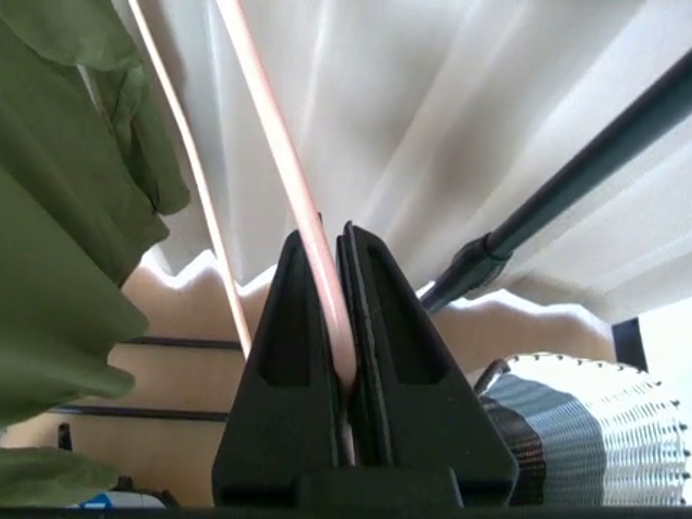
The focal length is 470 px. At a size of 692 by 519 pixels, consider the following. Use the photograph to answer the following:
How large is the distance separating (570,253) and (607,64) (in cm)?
53.6

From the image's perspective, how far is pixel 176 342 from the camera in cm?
99.7

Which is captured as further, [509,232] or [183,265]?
[183,265]

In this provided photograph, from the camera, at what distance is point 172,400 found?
975mm

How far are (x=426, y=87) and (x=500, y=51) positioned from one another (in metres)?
0.086

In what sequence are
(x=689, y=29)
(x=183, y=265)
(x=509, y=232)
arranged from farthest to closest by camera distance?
(x=183, y=265), (x=689, y=29), (x=509, y=232)

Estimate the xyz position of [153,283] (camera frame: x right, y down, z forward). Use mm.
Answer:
(-432, 53, 1008)

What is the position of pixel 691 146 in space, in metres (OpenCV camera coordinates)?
(0.443, -0.146, 0.647)

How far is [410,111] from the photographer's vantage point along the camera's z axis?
58.3cm

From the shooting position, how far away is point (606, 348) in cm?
123.7

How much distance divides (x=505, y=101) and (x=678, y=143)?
10.22 inches

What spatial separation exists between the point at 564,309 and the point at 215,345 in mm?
862

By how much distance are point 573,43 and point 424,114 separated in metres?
0.170

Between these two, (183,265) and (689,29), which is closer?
(689,29)

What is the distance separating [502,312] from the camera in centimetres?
120.8

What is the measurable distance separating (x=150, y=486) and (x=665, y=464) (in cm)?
90.7

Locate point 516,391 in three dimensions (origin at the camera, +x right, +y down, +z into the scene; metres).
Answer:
(0.328, 0.256, 0.945)

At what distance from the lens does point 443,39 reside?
0.478 metres

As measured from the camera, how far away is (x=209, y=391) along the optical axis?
3.276 ft

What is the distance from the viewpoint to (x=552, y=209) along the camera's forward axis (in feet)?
0.922

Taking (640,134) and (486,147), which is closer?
(640,134)

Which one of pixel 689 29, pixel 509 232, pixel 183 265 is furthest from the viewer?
pixel 183 265

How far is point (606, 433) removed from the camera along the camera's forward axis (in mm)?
843
